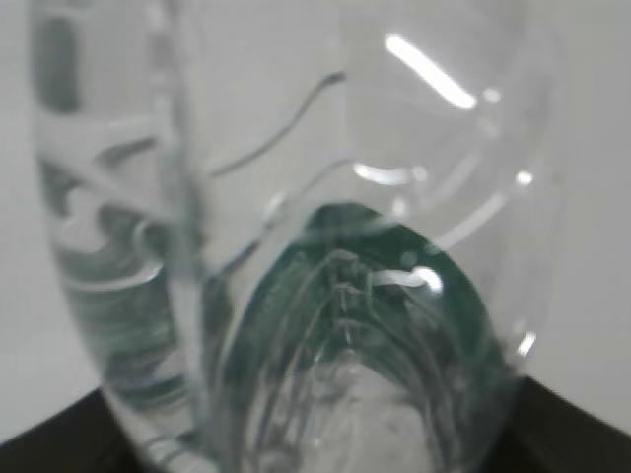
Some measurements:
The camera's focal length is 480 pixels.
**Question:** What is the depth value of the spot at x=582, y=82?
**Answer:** around 35.0 centimeters

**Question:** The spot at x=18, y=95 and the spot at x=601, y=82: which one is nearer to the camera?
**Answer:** the spot at x=18, y=95

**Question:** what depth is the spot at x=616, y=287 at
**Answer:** around 33.4 centimeters

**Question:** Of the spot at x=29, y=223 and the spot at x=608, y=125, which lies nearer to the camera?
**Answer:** the spot at x=29, y=223

